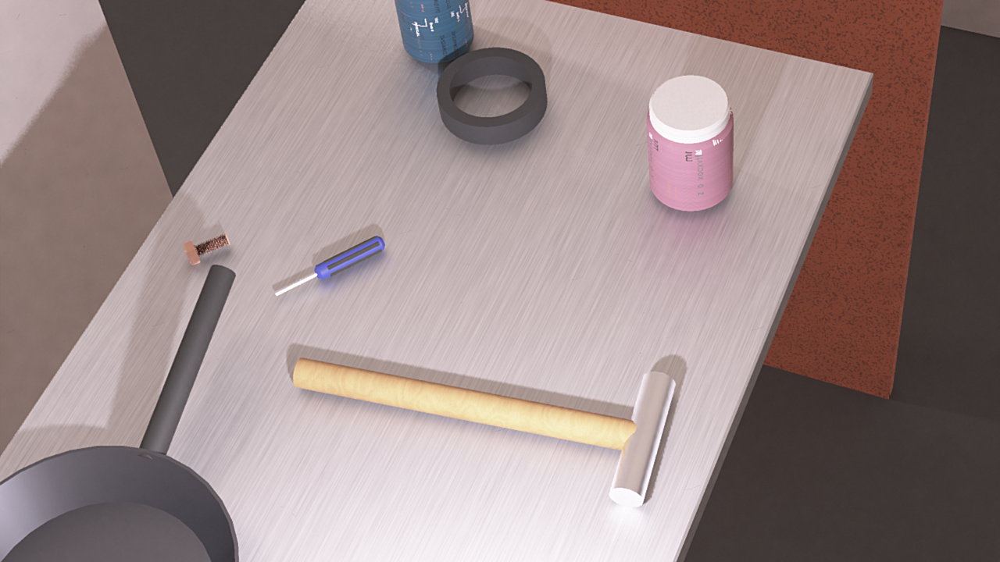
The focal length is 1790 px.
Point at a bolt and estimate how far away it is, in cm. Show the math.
Location: (204, 247)
Opposite edges: (186, 255), (227, 238)
Span in pixels = sqrt((227 - 186)**2 + (255 - 238)**2) = 44 px
Physical span ~ 3.8 cm
Distance = focal length * physical span / span in pixels = 1790 * 3.8 / 44 = 154.6 cm
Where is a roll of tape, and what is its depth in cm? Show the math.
Location: (498, 124)
Opposite edges: (437, 102), (545, 90)
Span in pixels = sqrt((545 - 437)**2 + (102 - 90)**2) = 109 px
Physical span ~ 9.8 cm
Distance = focal length * physical span / span in pixels = 1790 * 9.8 / 109 = 160.9 cm
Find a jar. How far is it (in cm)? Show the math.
Location: (691, 143)
Opposite edges: (690, 75), (690, 211)
Span in pixels = 211 - 75 = 136 px
Physical span ~ 11.8 cm
Distance = focal length * physical span / span in pixels = 1790 * 11.8 / 136 = 155.3 cm
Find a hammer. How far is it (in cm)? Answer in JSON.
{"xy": [516, 414], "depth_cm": 140.7}
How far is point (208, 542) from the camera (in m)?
1.378
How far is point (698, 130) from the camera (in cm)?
146.3
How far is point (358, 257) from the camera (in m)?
1.537
